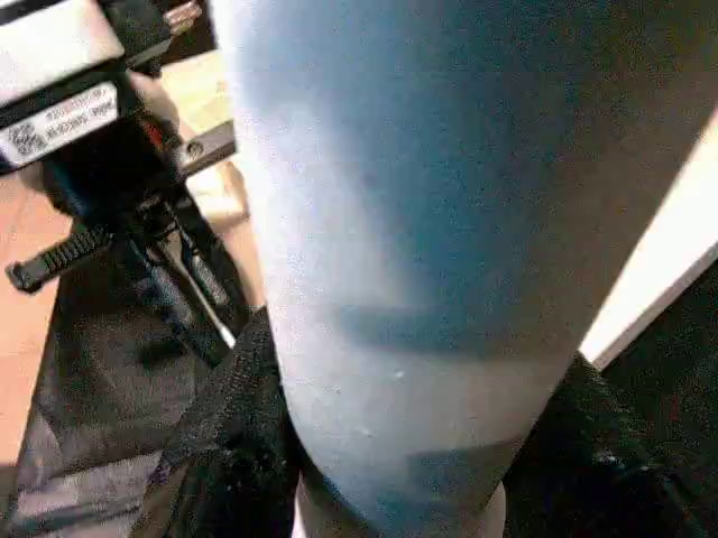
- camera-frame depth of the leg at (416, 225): 4.4 centimetres.
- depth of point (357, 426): 6.7 centimetres.
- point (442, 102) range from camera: 3.7 centimetres.
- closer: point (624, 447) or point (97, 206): Point (624, 447).
